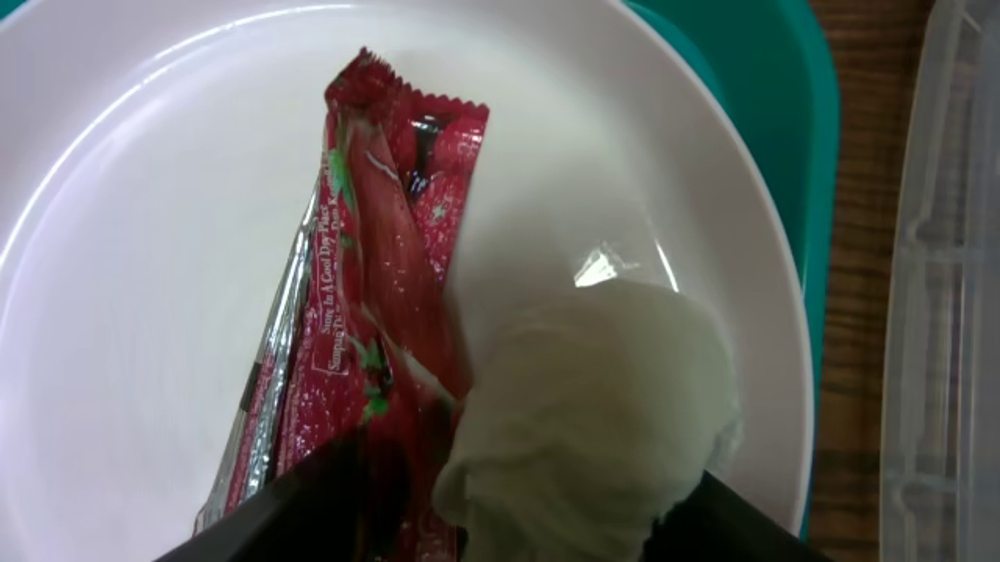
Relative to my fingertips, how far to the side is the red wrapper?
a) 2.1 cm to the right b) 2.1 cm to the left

b

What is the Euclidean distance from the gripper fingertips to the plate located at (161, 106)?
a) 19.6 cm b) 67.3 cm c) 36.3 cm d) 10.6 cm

d

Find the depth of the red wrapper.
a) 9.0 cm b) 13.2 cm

a

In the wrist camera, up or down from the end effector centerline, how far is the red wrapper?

1.8 cm up

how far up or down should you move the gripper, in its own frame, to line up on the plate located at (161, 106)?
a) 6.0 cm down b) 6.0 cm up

b

